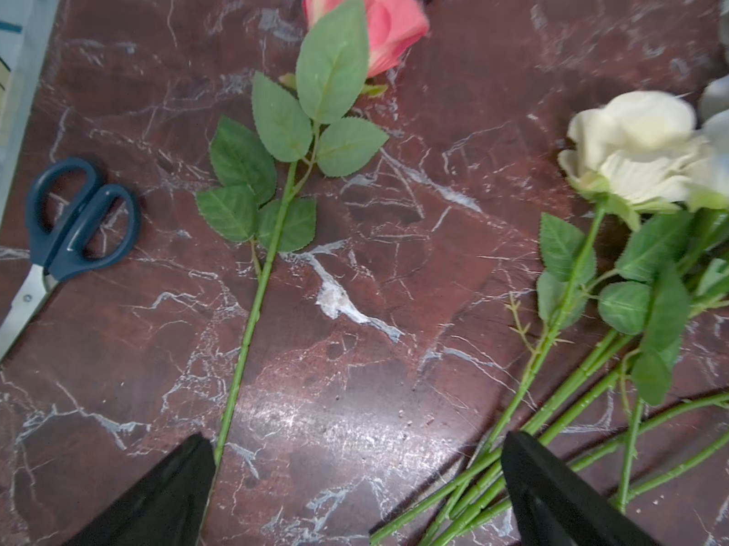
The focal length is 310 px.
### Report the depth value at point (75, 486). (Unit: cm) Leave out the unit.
20.0

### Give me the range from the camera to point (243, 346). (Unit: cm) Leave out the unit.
20.6

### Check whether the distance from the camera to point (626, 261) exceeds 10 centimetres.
Yes.

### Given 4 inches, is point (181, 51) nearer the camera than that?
No.

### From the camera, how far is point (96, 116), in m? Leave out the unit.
0.201

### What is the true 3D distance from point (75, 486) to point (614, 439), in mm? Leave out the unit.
386

